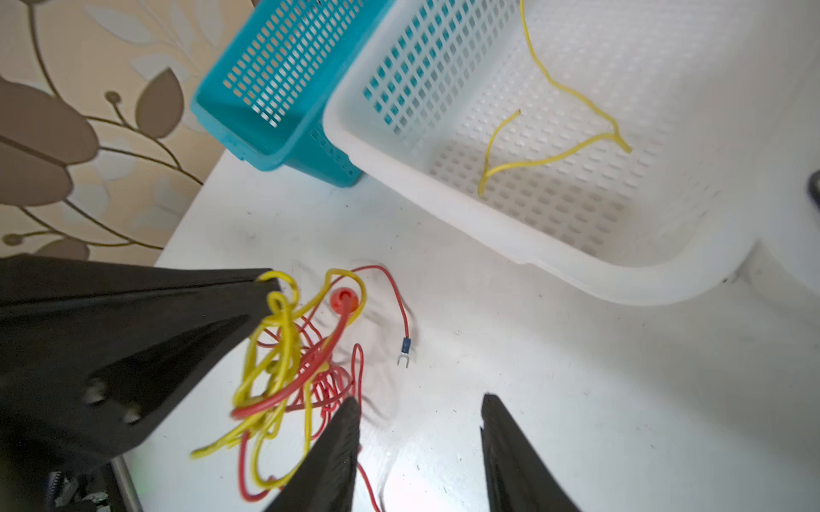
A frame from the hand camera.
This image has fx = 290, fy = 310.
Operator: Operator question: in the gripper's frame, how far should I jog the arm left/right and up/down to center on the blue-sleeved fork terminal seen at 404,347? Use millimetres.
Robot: 11 mm to the left / 96 mm down
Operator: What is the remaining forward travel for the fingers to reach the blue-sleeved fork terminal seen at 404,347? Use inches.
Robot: 4.9 in
